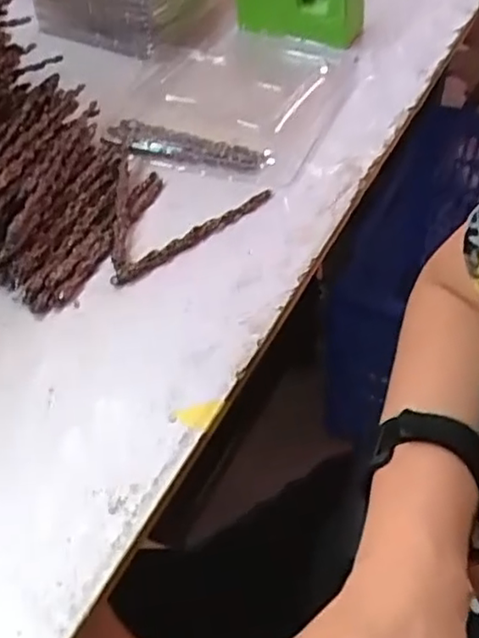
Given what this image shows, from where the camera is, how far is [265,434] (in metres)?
1.134

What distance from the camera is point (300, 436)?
114.8 centimetres

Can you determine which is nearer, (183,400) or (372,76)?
(183,400)

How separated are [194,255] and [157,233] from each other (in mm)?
41

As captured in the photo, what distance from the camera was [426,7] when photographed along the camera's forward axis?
2.478ft

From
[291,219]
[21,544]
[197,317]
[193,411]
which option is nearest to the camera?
[21,544]

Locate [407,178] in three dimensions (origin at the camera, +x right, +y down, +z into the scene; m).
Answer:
(0.306, -0.257, 1.184)

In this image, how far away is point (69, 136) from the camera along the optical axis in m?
0.542

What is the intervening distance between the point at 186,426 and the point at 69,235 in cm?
20.1

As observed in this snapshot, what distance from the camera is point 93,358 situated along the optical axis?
0.457 m

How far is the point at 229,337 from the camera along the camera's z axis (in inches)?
18.26

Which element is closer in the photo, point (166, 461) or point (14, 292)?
point (166, 461)

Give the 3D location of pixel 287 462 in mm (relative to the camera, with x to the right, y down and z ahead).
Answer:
(85, 252, 1135)

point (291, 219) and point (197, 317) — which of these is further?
point (291, 219)

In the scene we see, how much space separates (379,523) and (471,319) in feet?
0.459

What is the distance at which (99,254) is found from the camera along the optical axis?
514 mm

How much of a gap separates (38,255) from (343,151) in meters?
0.301

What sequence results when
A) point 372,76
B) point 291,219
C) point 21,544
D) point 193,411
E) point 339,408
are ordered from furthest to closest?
point 339,408, point 372,76, point 291,219, point 193,411, point 21,544

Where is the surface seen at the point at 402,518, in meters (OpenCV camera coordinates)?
(0.074, 0.091, 0.294)

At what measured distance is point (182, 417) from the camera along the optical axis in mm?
417

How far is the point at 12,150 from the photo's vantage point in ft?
1.672

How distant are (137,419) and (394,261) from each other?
0.953 metres

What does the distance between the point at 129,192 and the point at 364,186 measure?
20.4 centimetres
